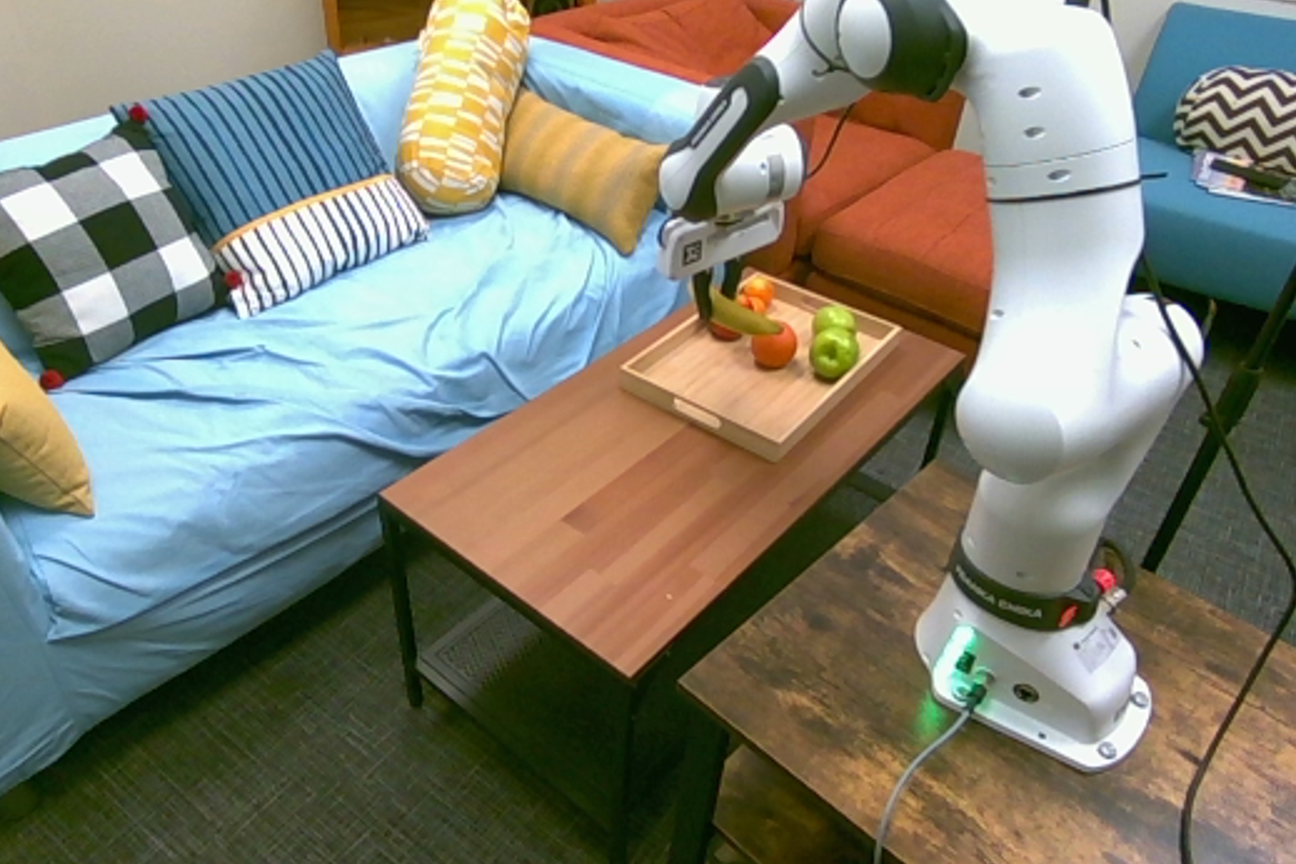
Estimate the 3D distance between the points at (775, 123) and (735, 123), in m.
0.042
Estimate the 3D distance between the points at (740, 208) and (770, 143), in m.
0.081
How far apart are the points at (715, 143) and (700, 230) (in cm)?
23.3
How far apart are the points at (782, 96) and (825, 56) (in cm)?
5.9
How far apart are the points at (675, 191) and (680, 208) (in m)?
0.021
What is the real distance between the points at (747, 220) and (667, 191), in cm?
22.2
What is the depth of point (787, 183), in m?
1.161
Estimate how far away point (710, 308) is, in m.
1.391
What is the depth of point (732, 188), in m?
1.131
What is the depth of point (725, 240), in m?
1.327
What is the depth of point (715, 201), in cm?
112.9
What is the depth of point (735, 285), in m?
1.397
